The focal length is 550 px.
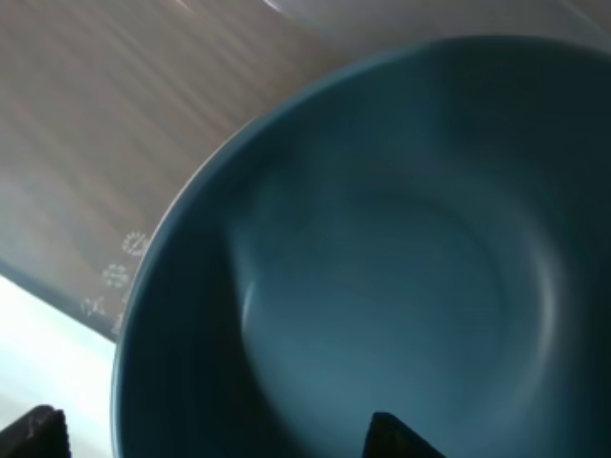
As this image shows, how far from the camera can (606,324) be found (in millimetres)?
200

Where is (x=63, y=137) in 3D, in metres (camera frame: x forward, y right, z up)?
(0.195, -0.091, 0.035)

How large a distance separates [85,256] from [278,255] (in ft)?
0.248

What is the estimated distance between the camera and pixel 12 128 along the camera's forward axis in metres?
0.191

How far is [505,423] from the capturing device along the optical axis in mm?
209

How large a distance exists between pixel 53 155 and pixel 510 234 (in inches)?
6.58

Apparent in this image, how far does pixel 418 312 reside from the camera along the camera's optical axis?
0.206 m

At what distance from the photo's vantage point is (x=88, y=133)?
0.197 meters

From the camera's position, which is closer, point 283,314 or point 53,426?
point 53,426

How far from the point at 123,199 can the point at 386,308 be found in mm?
105

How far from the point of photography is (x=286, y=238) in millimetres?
188

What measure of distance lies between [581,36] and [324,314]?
0.155 m

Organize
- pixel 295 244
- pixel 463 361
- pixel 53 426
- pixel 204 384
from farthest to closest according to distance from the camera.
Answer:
pixel 463 361 > pixel 295 244 > pixel 204 384 > pixel 53 426

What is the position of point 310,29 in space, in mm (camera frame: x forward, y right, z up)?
(214, 1, 76)

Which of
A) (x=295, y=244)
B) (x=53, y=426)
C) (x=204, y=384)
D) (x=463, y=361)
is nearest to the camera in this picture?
(x=53, y=426)

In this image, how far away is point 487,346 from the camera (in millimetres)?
212

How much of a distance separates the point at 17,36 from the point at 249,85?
0.088 metres

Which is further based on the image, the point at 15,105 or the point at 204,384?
the point at 15,105

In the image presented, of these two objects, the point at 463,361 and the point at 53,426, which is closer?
the point at 53,426

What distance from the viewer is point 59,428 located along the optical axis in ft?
0.280

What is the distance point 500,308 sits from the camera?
211 mm

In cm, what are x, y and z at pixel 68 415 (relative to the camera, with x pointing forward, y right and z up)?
(20.4, -9.5, -7.5)

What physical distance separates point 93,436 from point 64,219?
89 millimetres
